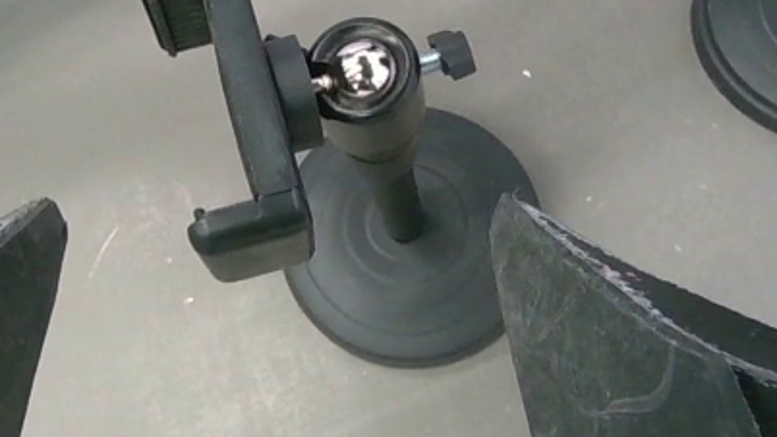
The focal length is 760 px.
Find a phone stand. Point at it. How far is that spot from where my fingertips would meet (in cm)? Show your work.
Where the fingertips would meet: at (278, 219), depth ≈ 14.9 cm
Phone stand: at (402, 192), depth ≈ 25.7 cm
Forward = object depth − fingertip depth = 25.7 − 14.9 = 10.8 cm
Right of the fingertips ≈ 3.9 cm
Down from the fingertips ≈ 0.5 cm
Total distance = √(forward² + right² + down²) = √(10.8² + 3.9² + 0.5²) = 11.5 cm
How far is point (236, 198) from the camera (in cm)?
35.6
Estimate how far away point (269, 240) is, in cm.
15.5
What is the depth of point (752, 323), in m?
0.090
